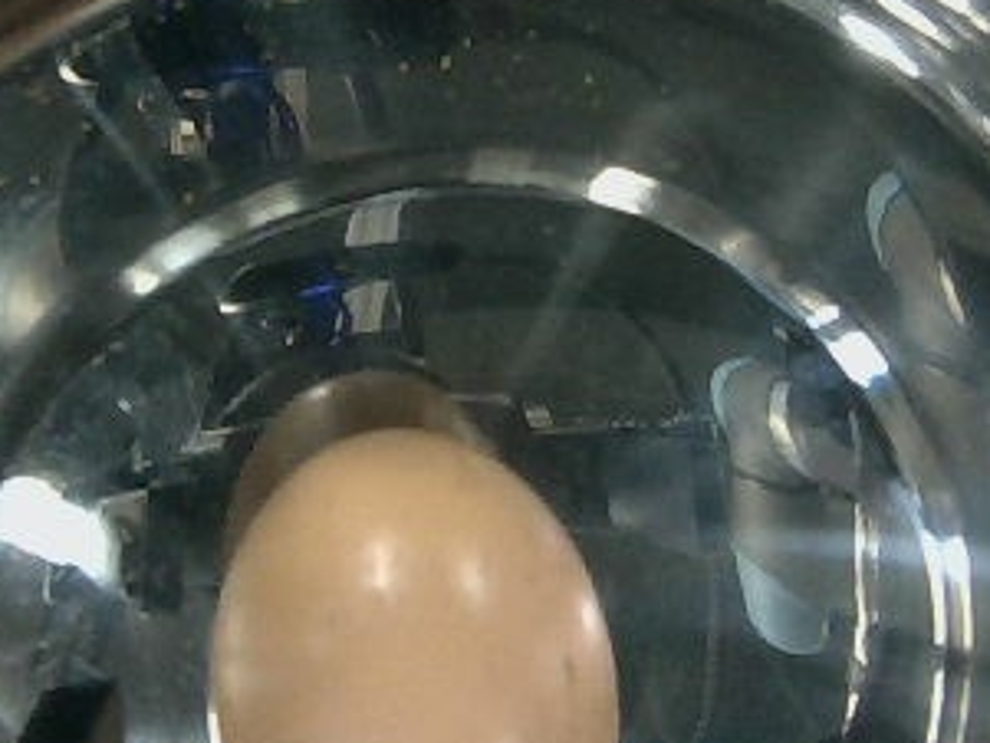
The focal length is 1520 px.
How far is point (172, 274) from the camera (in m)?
0.186
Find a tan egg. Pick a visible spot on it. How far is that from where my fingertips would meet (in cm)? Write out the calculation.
Where the fingertips would meet: pixel (577, 712), depth ≈ 16.0 cm
Tan egg: pixel (409, 655), depth ≈ 14.9 cm
Ahead = object depth - fingertip depth = 14.9 - 16.0 = -1.1 cm
Right of the fingertips ≈ -1.7 cm
Down from the fingertips ≈ -1.0 cm
Total distance = √(ahead² + right² + down²) = √((-1.1)² + (-1.7)² + (-1.0)²) = 2.3 cm
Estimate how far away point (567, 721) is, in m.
0.152
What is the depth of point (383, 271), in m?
0.192
